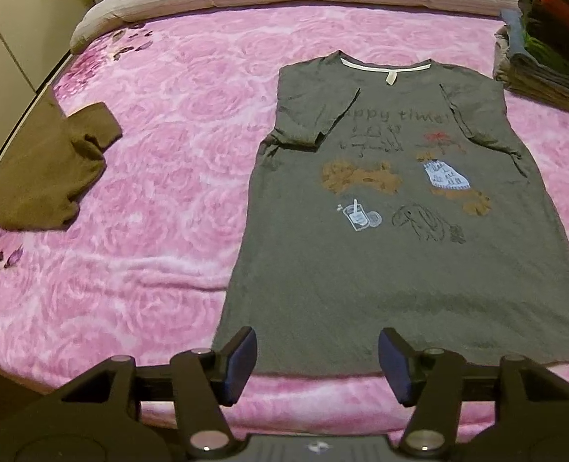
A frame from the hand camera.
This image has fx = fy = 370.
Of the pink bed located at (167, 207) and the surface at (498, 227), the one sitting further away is the pink bed located at (167, 207).
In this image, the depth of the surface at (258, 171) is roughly 21.2 inches.
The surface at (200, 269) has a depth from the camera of 18.3 inches.
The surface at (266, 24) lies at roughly 30.7 inches from the camera.
